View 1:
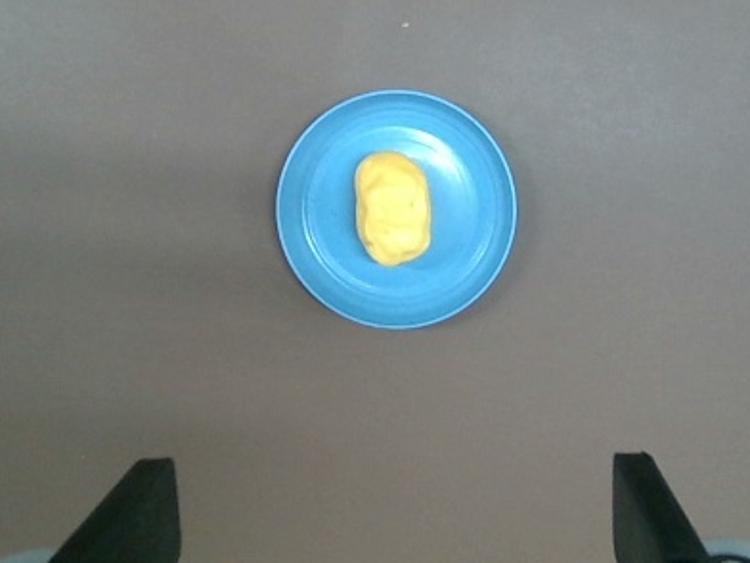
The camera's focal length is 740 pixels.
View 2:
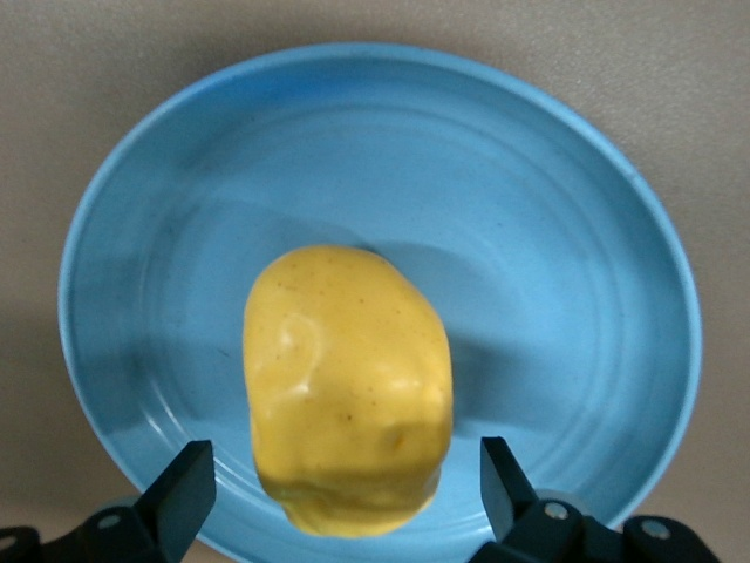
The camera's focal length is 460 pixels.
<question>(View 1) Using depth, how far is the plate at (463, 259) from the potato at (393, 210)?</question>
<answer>8.4 centimeters</answer>
